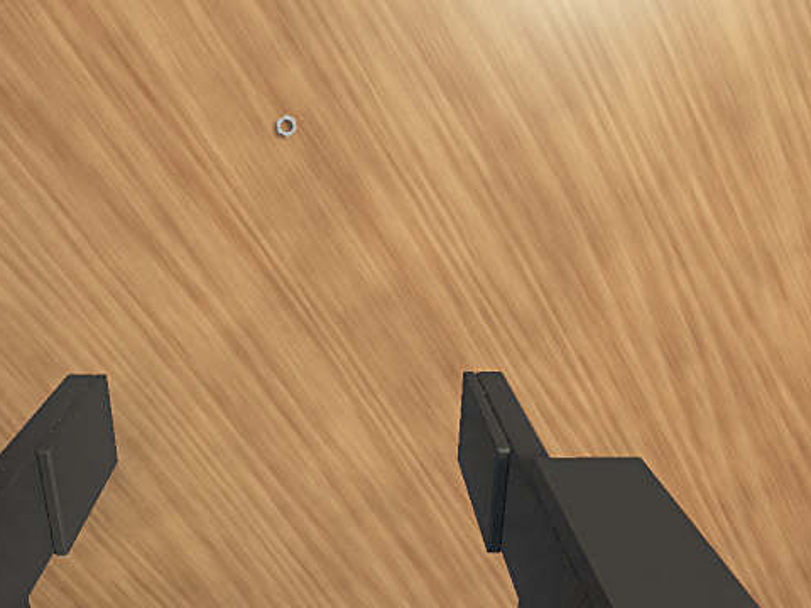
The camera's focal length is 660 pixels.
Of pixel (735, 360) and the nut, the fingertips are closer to the nut.
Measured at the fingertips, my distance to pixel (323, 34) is 25.9 centimeters.
